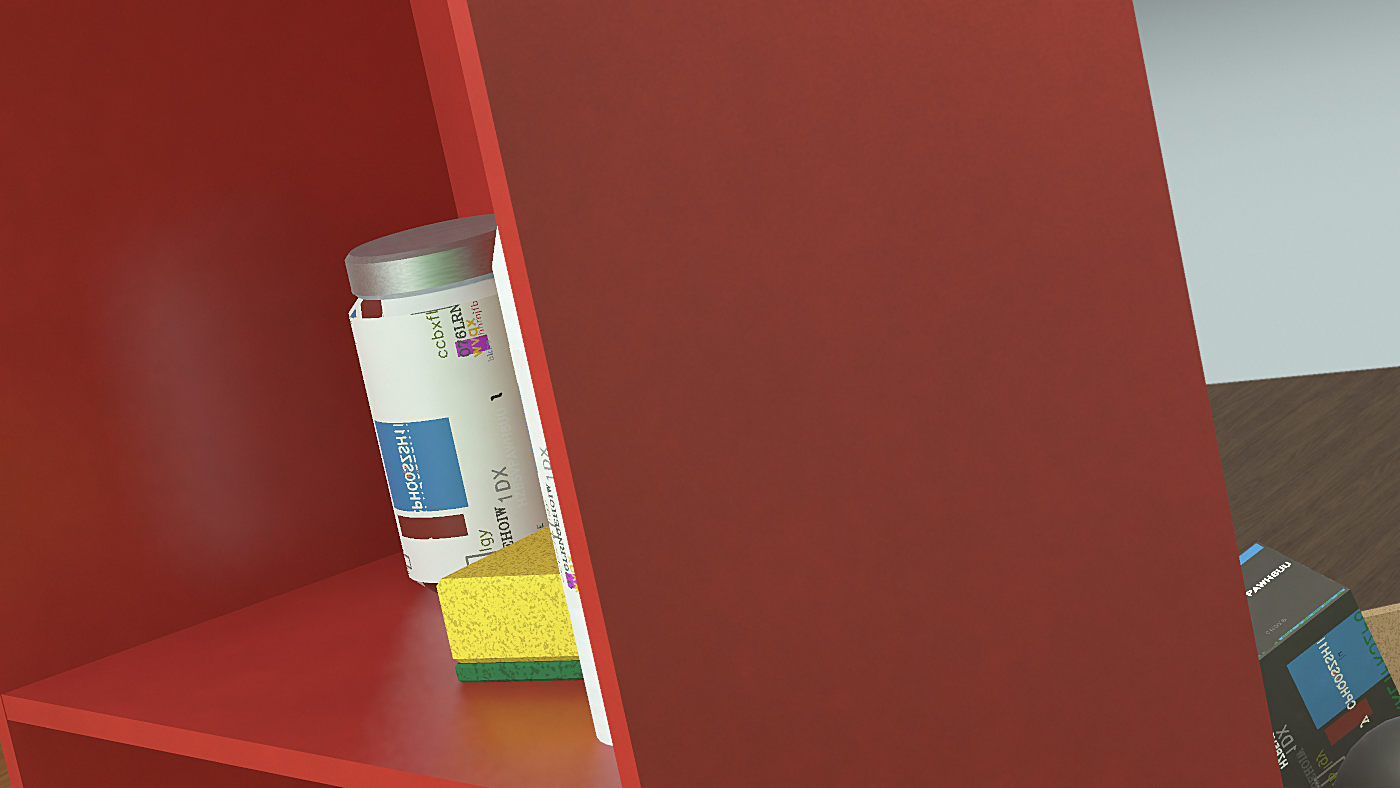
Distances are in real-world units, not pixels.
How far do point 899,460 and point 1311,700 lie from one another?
55.3 cm

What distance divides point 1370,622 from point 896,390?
728 millimetres

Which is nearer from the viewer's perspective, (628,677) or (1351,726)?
(628,677)

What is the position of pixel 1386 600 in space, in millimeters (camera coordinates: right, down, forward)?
(853, 257, 5067)

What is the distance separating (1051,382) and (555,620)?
0.178m

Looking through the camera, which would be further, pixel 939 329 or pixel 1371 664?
pixel 1371 664

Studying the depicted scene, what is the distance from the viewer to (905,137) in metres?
1.112

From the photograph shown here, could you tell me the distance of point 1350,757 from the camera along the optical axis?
1523 mm

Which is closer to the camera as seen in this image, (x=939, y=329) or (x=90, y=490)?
(x=939, y=329)

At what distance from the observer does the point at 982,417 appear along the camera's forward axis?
113.0 centimetres

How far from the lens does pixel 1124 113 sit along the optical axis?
1.158 metres

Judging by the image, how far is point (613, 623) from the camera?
1059mm

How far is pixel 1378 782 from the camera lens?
1.502 meters

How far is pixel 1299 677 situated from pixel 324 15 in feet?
1.568

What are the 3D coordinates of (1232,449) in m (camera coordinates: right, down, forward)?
(0.792, 0.083, 6.067)

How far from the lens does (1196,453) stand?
3.864 ft

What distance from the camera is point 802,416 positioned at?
3.588 feet
